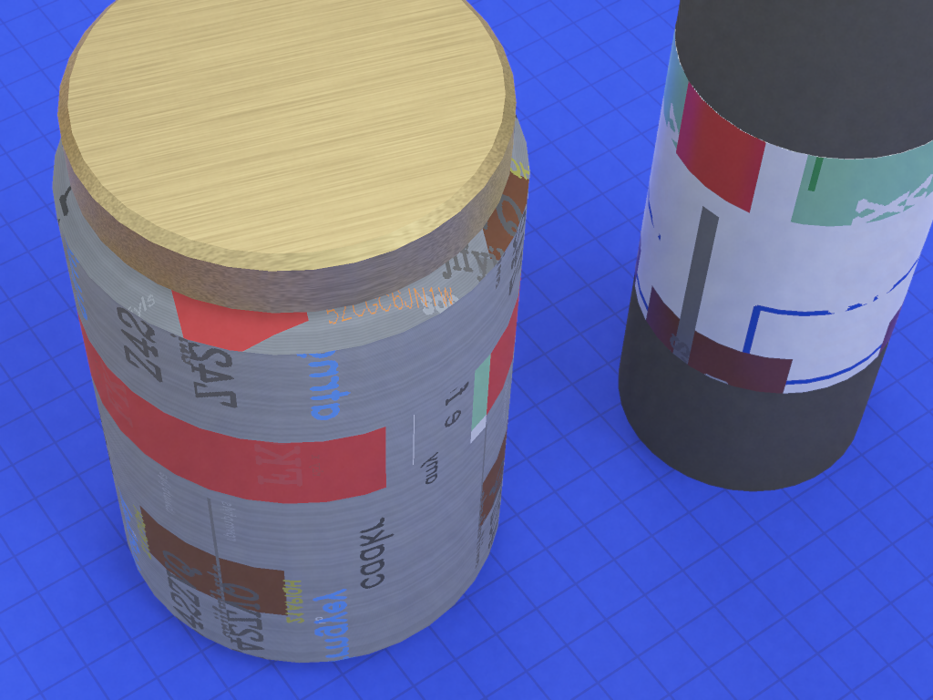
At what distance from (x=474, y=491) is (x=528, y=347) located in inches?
3.41

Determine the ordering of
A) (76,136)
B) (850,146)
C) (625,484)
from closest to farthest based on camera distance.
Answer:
(76,136), (850,146), (625,484)

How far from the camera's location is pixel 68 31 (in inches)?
20.67

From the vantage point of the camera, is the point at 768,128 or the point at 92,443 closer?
the point at 768,128

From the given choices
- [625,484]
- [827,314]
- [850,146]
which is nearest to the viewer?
[850,146]

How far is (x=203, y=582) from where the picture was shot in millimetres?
385

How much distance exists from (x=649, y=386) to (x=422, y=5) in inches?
5.02

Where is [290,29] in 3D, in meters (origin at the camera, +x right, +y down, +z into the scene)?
(-0.031, -0.057, 0.332)

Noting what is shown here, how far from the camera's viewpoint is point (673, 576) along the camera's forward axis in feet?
1.40

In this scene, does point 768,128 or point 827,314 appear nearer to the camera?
point 768,128

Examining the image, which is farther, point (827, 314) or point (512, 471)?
point (512, 471)

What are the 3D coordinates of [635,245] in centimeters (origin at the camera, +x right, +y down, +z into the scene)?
(4.4, -2.7, 48.5)

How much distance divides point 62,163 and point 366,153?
0.06 m

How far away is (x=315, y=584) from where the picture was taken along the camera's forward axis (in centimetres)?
37.7

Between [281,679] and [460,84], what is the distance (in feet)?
0.49

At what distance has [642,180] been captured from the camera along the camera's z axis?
49.8cm

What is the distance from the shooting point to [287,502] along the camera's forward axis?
35.1 cm

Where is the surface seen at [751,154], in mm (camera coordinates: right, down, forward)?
(54, -37, 355)

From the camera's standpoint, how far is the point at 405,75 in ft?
1.07

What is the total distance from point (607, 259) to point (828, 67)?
15.6cm

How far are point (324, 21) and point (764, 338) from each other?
0.395 ft

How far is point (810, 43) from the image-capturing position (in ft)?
1.08

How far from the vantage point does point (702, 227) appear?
378 millimetres
